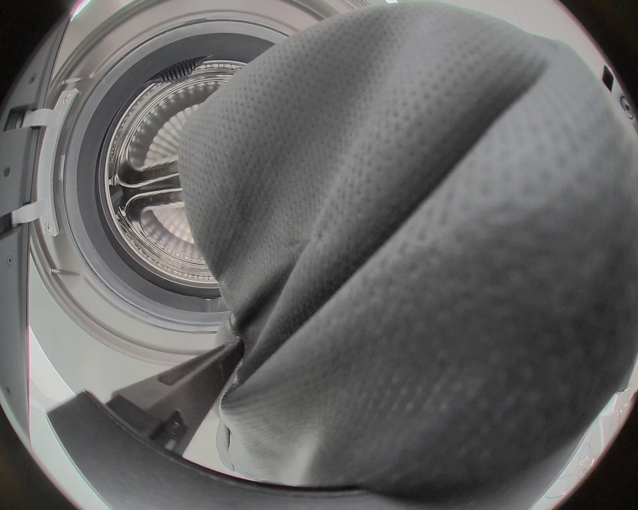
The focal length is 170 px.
- Tell me which of the spot at x=192, y=352 and the spot at x=187, y=279 is more distant from the lens.
- the spot at x=187, y=279
- What distance separates the spot at x=195, y=308 from the camera, in cm? Roughly is fine. Don't use digits.
- seventeen centimetres
- Give me the direct distance from the spot at x=187, y=279 to the spot at x=192, y=352. [cm] Roughly is fine. Don't use digits.
- ten centimetres
- What distance separates the spot at x=179, y=298 from the camera, in cm? Roughly is fine. Don't use digits.
- seventeen centimetres
- how far away is the spot at x=185, y=346 from the camera in this shot
[cm] Roughly is fine. Don't use digits.
- seventeen centimetres
- Determine the distance from the spot at x=185, y=346 to the spot at x=179, y=298. [cm] Roughly is fine. Don't use digits.
- six centimetres
